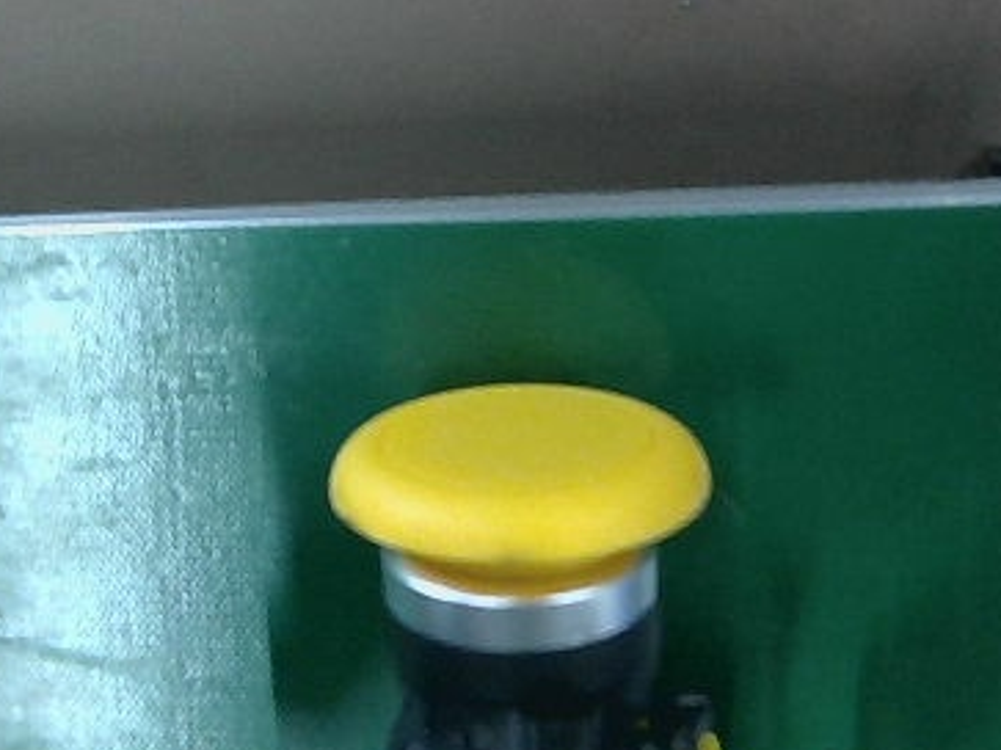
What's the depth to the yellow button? 5 inches
